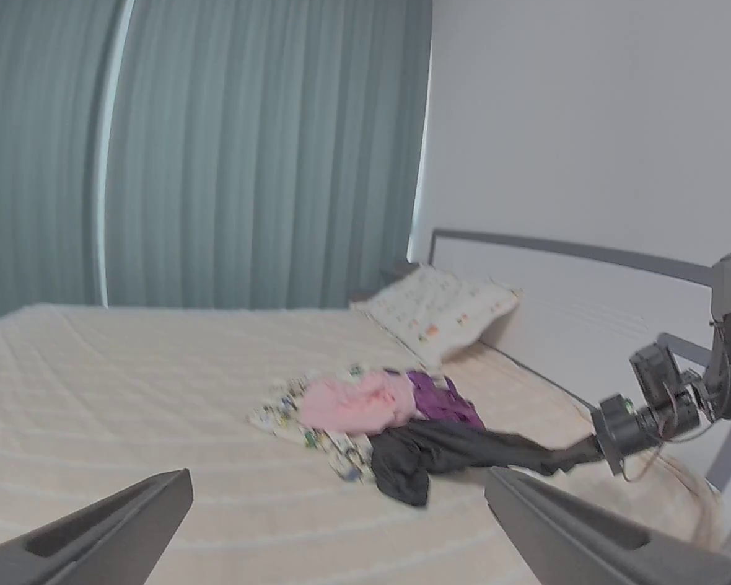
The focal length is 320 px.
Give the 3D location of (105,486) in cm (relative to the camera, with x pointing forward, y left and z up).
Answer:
(34.9, 40.1, -29.7)

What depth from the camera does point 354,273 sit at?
1.97 meters

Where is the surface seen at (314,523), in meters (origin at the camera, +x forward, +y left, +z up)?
(0.389, 0.068, -0.330)

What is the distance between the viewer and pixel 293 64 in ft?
5.01

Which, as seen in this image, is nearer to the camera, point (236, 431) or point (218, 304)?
point (236, 431)

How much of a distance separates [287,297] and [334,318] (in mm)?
503

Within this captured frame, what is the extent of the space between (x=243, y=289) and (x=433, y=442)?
1447 mm

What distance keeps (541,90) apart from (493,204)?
0.48 meters

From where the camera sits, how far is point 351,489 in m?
0.47

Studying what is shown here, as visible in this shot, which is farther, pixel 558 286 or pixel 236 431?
pixel 558 286

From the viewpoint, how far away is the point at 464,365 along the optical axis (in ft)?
3.46

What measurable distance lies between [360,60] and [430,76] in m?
0.44

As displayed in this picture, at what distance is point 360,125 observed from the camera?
1744 millimetres

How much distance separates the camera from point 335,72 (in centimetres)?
162.2

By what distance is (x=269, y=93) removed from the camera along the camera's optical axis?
1544mm

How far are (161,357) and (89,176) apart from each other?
1287mm

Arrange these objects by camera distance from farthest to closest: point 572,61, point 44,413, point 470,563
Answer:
1. point 572,61
2. point 44,413
3. point 470,563

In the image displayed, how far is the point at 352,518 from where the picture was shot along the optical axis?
409mm

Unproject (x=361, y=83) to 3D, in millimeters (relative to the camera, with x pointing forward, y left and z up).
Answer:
(1684, 4, 1204)

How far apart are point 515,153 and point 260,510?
1.37 m

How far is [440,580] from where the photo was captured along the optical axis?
0.31 metres

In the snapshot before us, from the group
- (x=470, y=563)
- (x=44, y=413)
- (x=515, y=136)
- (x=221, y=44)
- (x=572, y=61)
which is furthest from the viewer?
(x=221, y=44)
